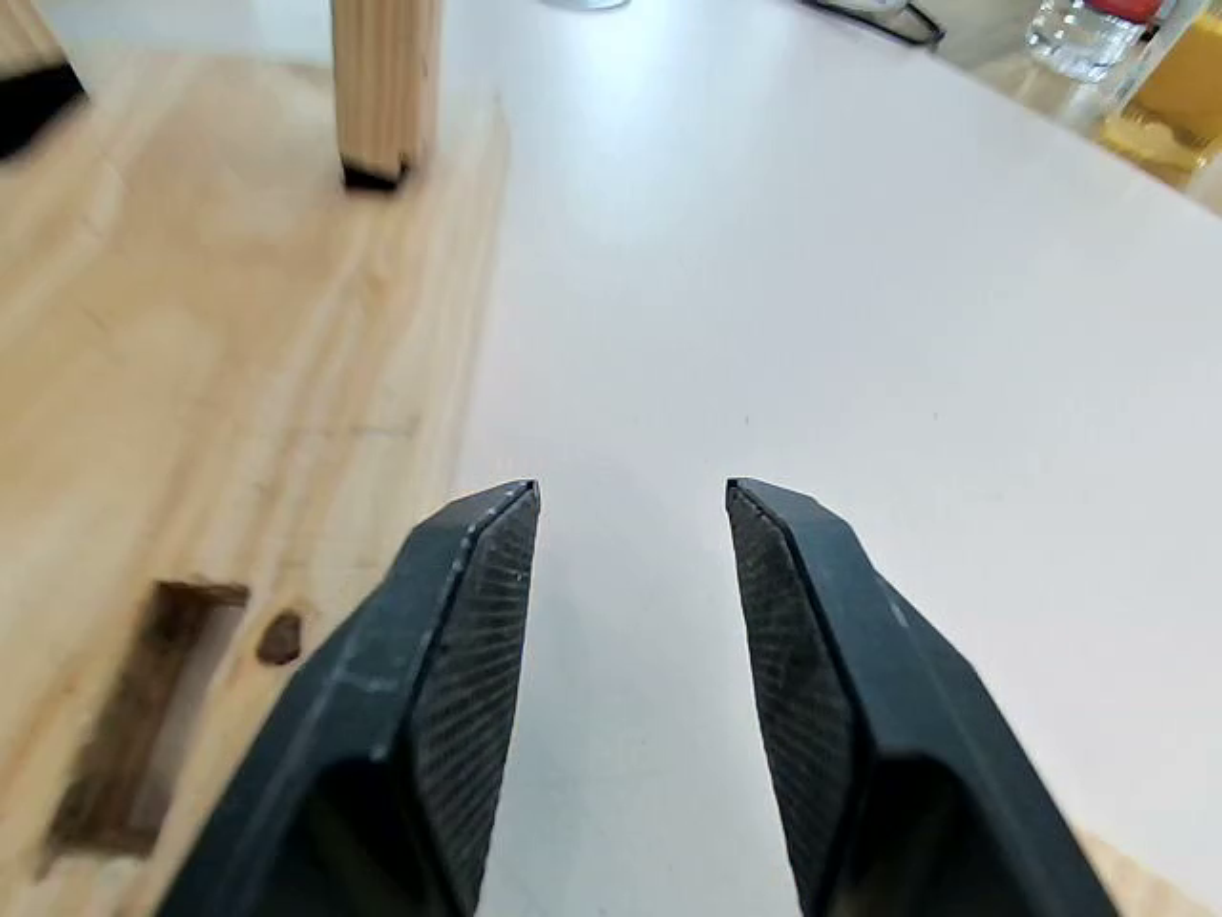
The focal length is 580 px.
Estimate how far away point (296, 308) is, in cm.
15.2
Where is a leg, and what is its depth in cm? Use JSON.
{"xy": [384, 37], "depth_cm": 16.2}
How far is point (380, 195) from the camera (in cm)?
18.6
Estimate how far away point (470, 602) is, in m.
0.066
